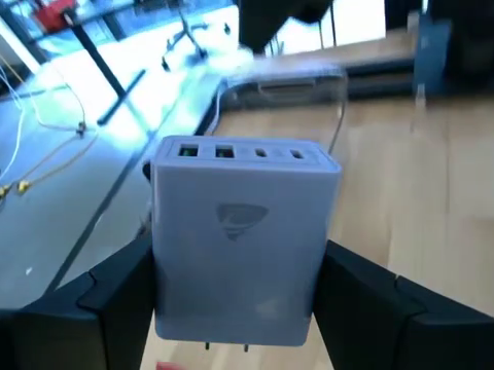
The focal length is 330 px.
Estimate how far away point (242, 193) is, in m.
0.081
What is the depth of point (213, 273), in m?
0.091
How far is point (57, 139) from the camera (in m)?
2.908
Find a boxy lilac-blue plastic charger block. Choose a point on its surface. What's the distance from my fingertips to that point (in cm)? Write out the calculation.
Where the fingertips would meet: pixel (229, 246), depth ≈ 11.0 cm
Boxy lilac-blue plastic charger block: pixel (238, 242), depth ≈ 8.6 cm
Ahead = object depth - fingertip depth = 8.6 - 11.0 = -2.4 cm
Right of the fingertips ≈ 0.0 cm
Down from the fingertips ≈ -0.5 cm
Total distance = √(ahead² + right² + down²) = √((-2.4)² + 0.0² + (-0.5)²) = 2.5 cm
